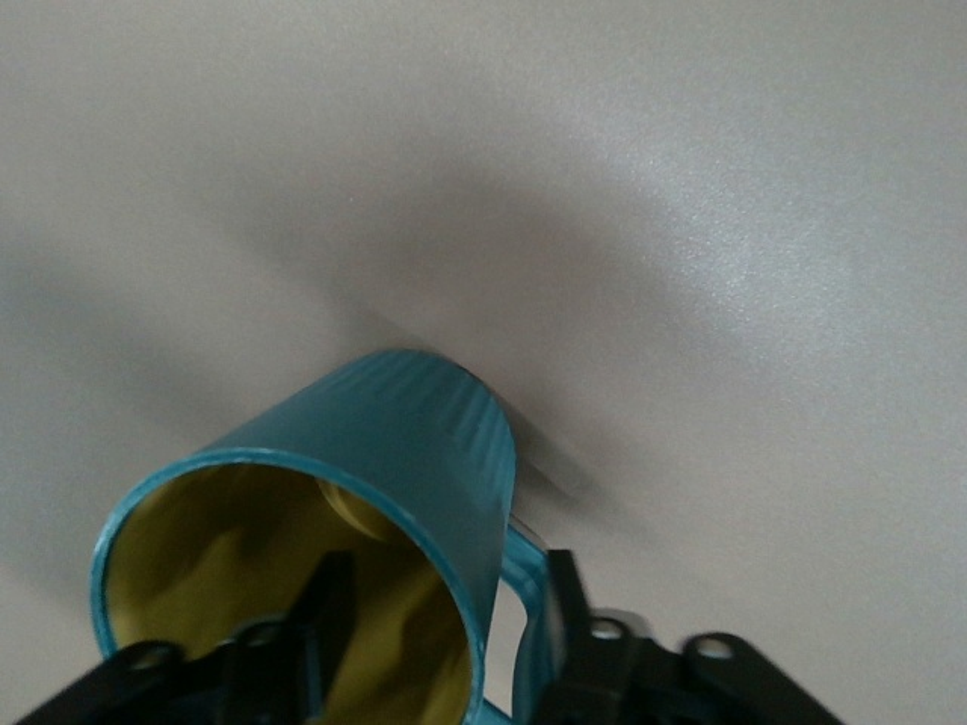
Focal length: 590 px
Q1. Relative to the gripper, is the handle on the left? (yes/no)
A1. No

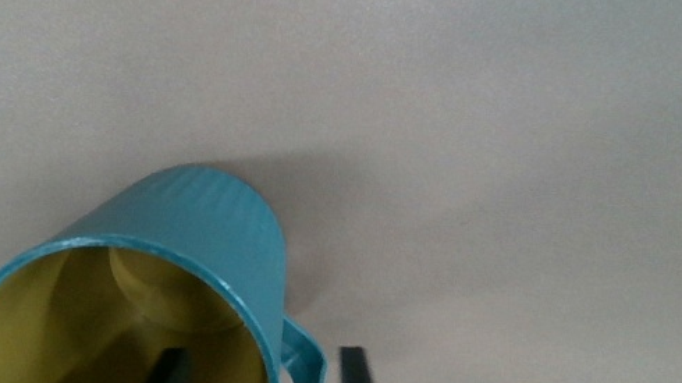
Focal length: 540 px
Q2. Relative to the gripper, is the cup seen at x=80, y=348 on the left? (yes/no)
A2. Yes

